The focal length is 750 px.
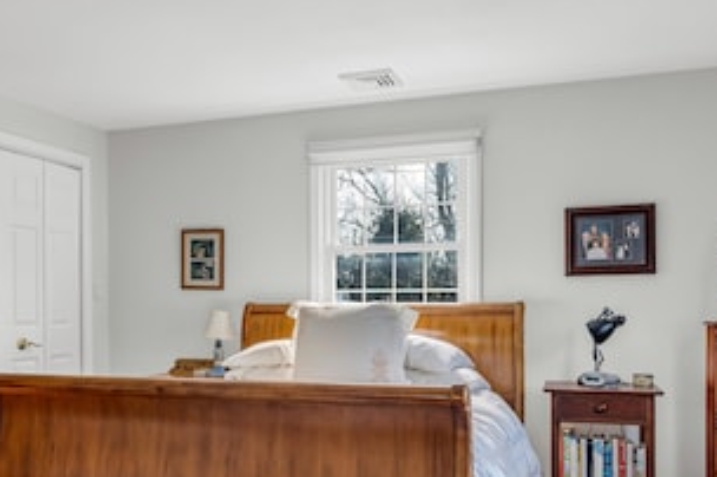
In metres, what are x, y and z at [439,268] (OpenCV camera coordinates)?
(0.49, 0.20, 4.68)

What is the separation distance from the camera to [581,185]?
4.40 metres

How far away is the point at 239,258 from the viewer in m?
4.95

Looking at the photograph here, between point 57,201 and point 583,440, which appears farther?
point 57,201

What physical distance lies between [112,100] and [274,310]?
1.62 m

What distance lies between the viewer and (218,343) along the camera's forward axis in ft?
15.9

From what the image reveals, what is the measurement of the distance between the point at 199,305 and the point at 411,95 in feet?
6.40

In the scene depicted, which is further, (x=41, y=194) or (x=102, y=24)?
(x=41, y=194)

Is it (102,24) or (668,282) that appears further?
(668,282)

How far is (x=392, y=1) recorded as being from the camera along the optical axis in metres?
3.26

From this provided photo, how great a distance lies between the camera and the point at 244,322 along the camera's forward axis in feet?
15.6

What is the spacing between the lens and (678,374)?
415 centimetres

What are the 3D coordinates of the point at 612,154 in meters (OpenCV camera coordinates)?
(1.39, -0.44, 4.37)

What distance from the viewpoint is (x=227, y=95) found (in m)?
4.53

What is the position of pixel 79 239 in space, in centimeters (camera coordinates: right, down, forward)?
(-192, 1, 501)

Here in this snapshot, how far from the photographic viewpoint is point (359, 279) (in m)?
4.80

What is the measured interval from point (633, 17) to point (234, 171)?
257 cm

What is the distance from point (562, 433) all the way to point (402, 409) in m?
2.22

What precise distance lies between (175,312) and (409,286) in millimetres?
1637

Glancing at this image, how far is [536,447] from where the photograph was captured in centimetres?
426

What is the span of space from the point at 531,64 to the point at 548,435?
2.02m
